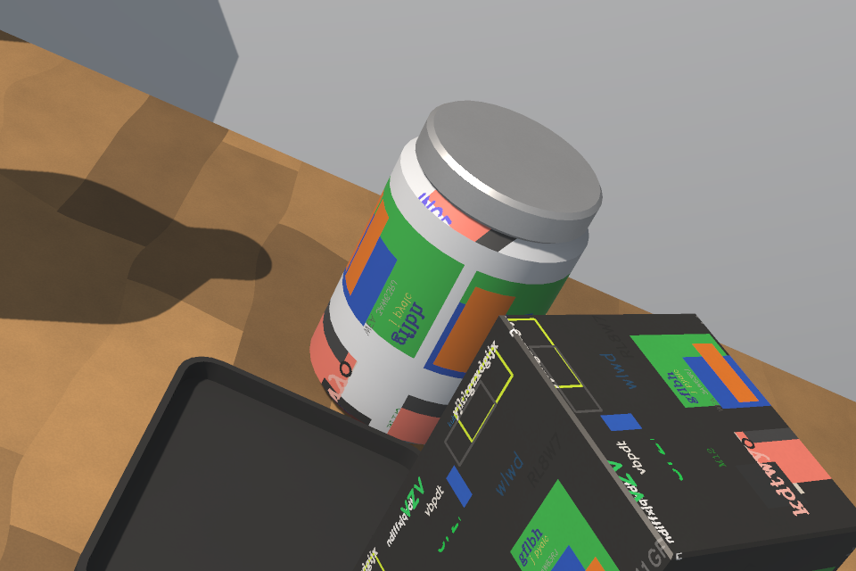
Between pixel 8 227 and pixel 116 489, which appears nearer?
pixel 116 489

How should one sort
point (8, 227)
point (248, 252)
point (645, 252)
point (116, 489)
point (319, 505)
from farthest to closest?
point (645, 252), point (248, 252), point (8, 227), point (319, 505), point (116, 489)

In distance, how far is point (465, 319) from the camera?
54.4 cm

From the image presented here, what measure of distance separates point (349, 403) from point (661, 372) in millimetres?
254

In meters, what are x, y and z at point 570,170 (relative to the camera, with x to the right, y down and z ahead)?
(0.056, -0.045, 0.557)

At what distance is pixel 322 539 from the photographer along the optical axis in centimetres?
52.1

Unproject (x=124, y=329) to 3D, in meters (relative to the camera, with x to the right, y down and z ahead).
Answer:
(-0.122, 0.018, 0.571)

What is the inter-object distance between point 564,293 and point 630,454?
1.404 feet

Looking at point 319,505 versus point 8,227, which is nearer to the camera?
point 319,505

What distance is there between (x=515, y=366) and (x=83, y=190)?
0.356m

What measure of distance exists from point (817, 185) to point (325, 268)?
29.4 centimetres

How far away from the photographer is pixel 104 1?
773 mm

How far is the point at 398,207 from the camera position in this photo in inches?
21.35

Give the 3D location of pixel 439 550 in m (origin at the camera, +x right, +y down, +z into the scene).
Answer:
(0.003, 0.065, 0.349)

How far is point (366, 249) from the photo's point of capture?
22.12 inches

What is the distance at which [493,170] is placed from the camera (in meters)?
0.530

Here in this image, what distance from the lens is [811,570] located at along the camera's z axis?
32.7 centimetres

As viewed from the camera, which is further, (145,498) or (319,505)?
(319,505)

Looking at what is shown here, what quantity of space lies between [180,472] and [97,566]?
0.058 meters

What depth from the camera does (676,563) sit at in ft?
0.950

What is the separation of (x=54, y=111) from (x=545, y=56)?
0.259 meters

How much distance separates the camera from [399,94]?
2.570ft

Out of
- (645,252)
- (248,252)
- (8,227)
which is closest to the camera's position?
(8,227)
